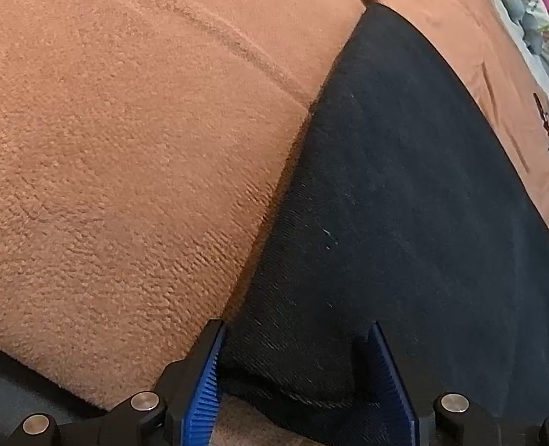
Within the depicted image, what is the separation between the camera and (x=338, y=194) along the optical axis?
0.470 ft

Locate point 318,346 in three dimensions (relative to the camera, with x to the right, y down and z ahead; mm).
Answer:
(13, 37, 111)

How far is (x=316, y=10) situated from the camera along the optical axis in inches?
7.94

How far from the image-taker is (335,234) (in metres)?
0.134

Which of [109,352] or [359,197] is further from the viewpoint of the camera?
[359,197]

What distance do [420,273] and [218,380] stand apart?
0.102 m

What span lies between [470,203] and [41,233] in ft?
0.705

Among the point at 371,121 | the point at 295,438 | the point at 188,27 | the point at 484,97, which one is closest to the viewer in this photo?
the point at 295,438

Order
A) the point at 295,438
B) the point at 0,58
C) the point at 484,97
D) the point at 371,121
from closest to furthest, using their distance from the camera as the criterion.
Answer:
the point at 0,58, the point at 295,438, the point at 371,121, the point at 484,97

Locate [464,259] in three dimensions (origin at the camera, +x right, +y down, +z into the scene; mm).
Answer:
(100, 19, 185)

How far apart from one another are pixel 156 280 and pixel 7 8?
9.9 cm

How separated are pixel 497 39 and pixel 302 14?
62.7cm

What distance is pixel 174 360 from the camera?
0.323 feet

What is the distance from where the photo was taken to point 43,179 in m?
0.086

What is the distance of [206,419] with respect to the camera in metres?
0.077

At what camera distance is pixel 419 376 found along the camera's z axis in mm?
79

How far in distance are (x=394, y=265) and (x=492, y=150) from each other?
0.175 m

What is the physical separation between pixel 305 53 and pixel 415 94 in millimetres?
78

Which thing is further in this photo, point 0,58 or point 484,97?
point 484,97

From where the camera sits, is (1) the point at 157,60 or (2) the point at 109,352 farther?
(1) the point at 157,60

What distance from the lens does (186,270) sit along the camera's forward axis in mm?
108

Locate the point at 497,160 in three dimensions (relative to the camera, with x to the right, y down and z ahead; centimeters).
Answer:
(17.1, -5.0, 25.7)

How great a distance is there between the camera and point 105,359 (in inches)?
3.41
